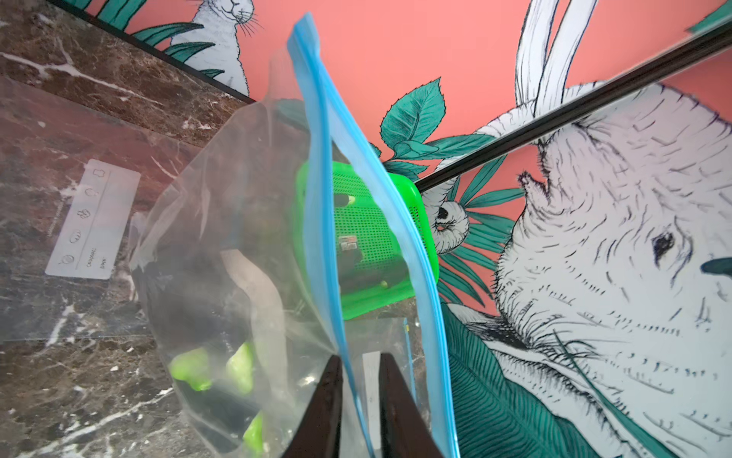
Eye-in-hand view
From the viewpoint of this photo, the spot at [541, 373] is 55.9 cm away.
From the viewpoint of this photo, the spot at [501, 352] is 62.5 cm away.
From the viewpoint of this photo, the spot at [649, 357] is 45.1 cm away.
